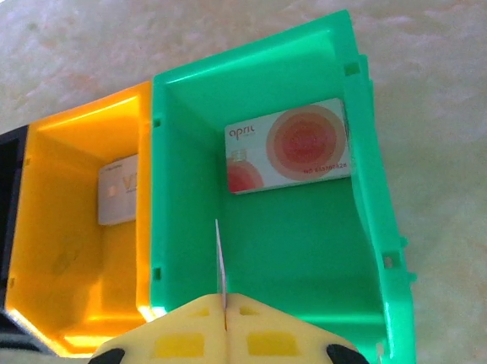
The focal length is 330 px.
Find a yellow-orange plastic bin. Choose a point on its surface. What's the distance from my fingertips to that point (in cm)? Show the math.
Where the fingertips would meet: at (225, 311), depth ≈ 9.3 cm
Yellow-orange plastic bin: at (75, 295), depth ≈ 25.9 cm
Ahead = object depth - fingertip depth = 25.9 - 9.3 = 16.6 cm
Right of the fingertips ≈ -11.6 cm
Down from the fingertips ≈ 5.3 cm
Total distance = √(ahead² + right² + down²) = √(16.6² + (-11.6)² + 5.3²) = 20.9 cm
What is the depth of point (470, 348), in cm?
17.3
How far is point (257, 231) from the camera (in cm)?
23.2
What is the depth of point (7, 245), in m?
0.237
